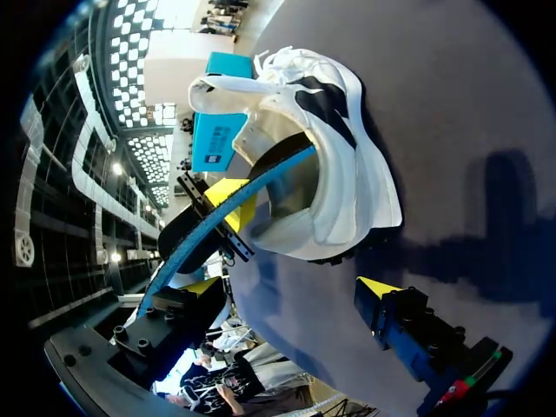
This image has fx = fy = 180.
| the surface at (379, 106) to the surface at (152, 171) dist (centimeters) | 828 |
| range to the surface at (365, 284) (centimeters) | 9 |
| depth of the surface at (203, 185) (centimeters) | 21 |
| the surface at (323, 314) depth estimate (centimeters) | 25 |
